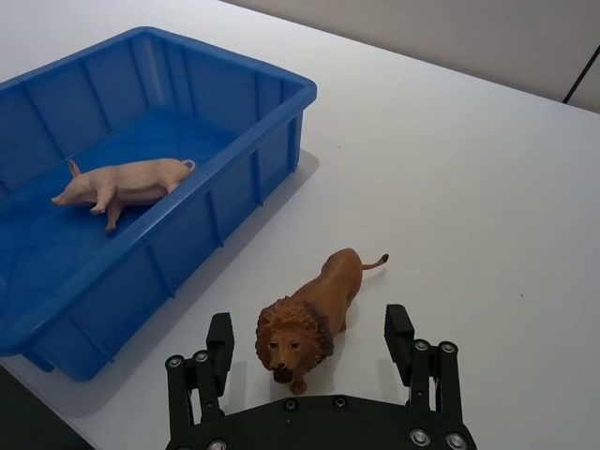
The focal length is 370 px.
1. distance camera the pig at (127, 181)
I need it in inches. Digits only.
10.0
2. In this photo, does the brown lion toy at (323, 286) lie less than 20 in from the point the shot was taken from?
Yep.
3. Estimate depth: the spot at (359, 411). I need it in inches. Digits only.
4.3
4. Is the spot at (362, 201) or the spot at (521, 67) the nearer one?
spot at (362, 201)
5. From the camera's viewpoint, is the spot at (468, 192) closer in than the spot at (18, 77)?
Nope.
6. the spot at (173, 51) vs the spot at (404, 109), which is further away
spot at (404, 109)
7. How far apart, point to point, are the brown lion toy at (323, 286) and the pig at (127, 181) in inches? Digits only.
6.4
